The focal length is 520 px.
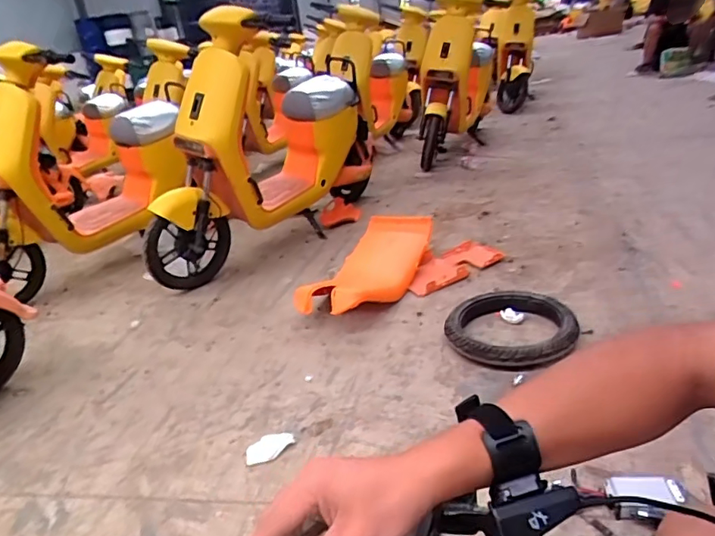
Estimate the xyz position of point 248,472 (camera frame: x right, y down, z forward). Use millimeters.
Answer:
(-247, 464, 1177)

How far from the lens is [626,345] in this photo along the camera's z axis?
380 millimetres

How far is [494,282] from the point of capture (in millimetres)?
1836

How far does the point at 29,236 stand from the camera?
231.3 centimetres

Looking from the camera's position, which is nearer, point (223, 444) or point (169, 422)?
point (223, 444)

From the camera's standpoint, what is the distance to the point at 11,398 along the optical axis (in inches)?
64.82

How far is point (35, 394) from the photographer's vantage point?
159.8 cm

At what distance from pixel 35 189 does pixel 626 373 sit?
2.324 meters

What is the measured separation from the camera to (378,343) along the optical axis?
1.589 m

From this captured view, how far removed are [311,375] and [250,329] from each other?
345mm

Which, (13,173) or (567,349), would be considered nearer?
(567,349)

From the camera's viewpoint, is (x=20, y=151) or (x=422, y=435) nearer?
(x=422, y=435)

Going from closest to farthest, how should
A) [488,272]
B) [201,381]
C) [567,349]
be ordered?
[567,349]
[201,381]
[488,272]

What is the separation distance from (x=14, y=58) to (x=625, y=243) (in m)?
2.401

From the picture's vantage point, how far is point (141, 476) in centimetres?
120.1

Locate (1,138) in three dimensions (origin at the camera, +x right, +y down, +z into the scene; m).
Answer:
(-1.353, -0.494, 1.988)

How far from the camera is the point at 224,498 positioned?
3.759 ft

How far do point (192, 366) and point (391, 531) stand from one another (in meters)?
1.359

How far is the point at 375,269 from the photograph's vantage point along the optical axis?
1.886m

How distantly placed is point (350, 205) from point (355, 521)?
258.7 centimetres

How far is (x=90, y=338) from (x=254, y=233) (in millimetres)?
865

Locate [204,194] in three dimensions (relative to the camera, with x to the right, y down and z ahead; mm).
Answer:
(-591, -286, 2014)

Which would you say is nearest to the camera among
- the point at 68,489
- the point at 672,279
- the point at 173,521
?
the point at 173,521
